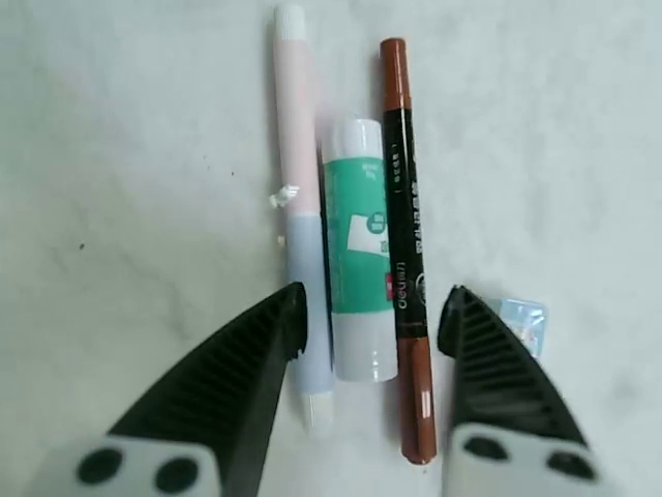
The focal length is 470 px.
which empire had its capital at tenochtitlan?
the aztec empire
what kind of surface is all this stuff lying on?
a pale, whitish surface
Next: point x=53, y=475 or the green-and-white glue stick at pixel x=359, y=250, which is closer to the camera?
Point x=53, y=475.
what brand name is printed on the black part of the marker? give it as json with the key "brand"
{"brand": "deli"}
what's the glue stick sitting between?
the glue stick is between the pink and blue pen and the brown and black marker.
